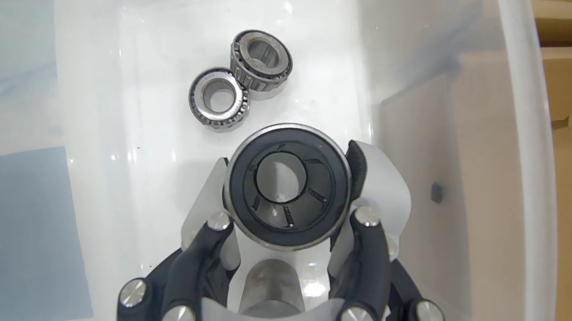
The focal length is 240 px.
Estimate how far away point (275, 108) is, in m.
0.16
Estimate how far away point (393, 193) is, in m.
0.09
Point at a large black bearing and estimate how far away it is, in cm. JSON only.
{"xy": [277, 218], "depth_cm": 10.3}
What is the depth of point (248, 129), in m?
0.16
